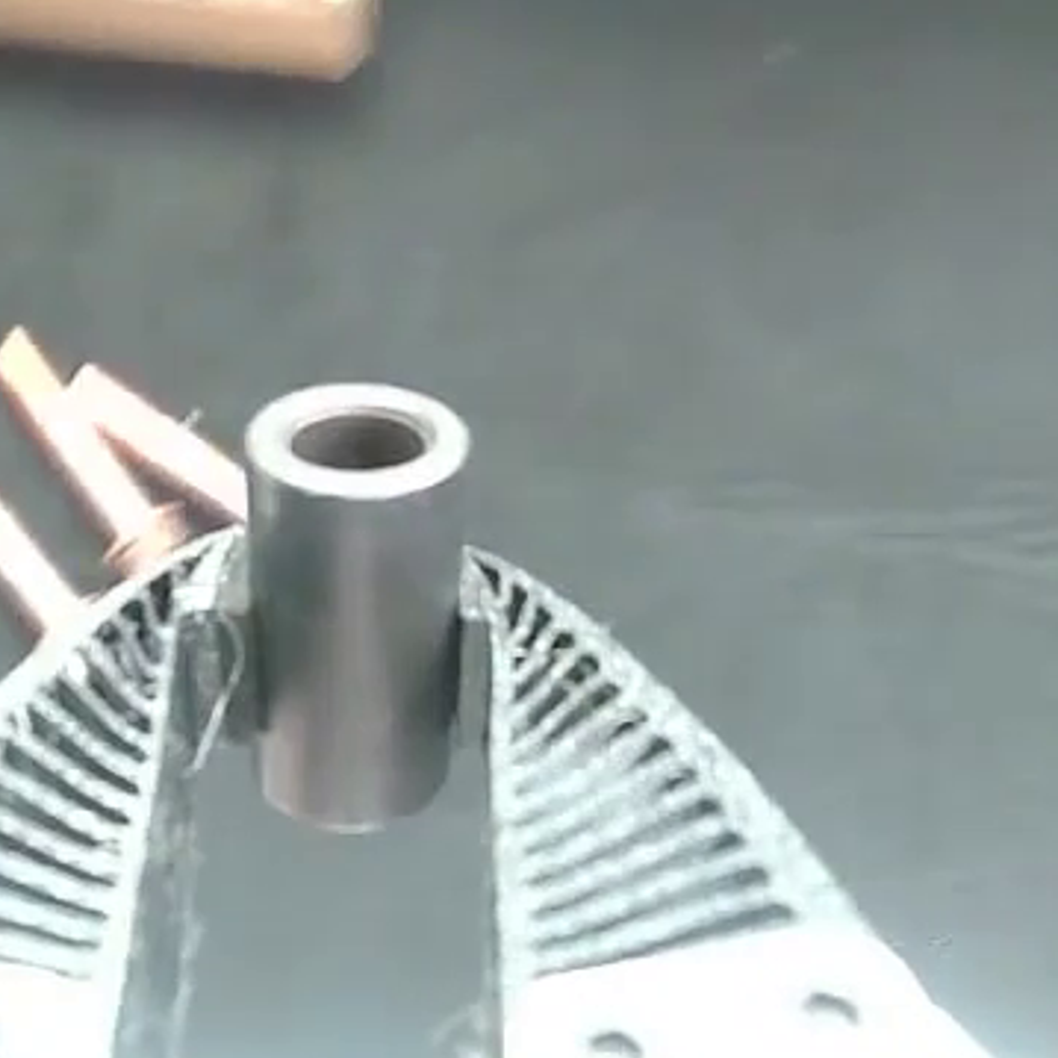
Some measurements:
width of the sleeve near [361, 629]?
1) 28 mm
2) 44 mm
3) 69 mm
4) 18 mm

4

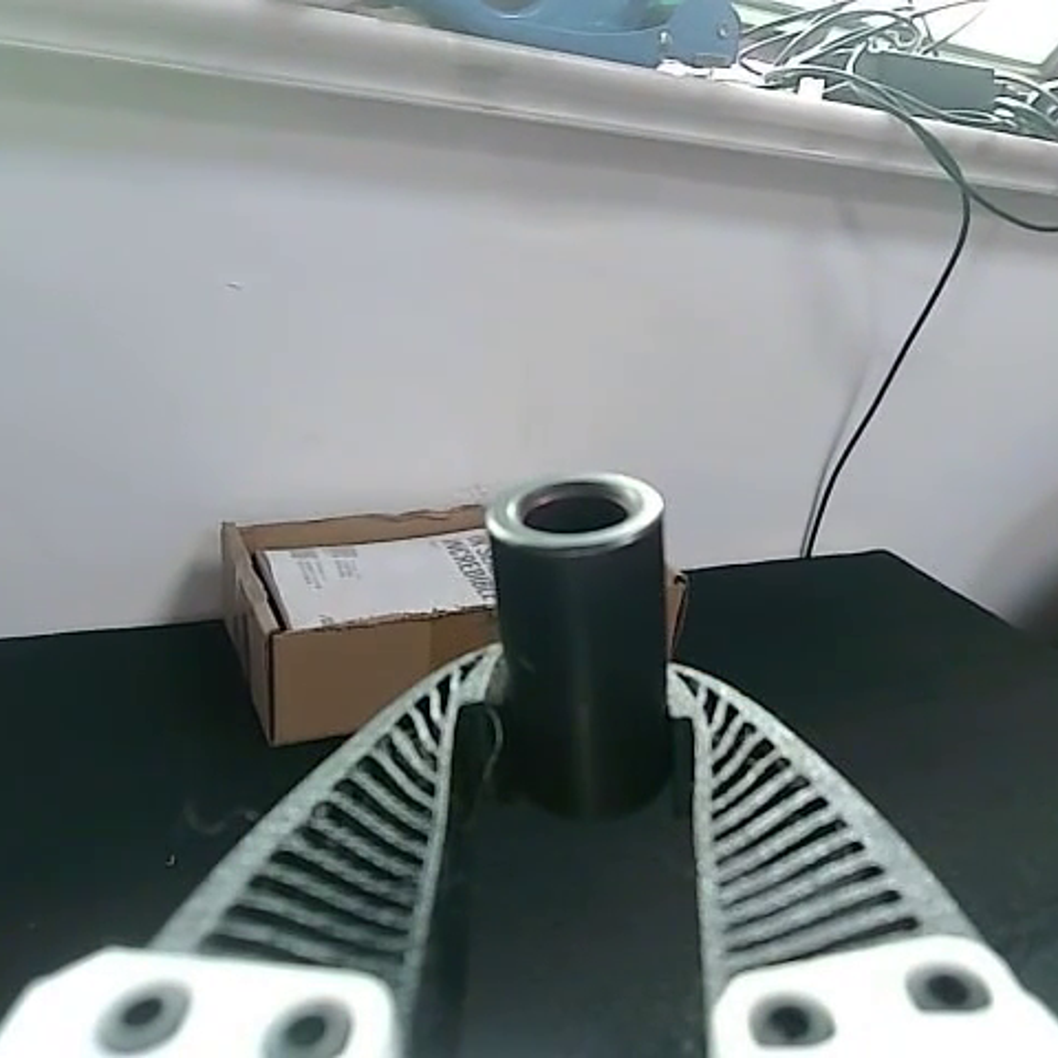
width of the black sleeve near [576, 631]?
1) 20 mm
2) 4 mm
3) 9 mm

1

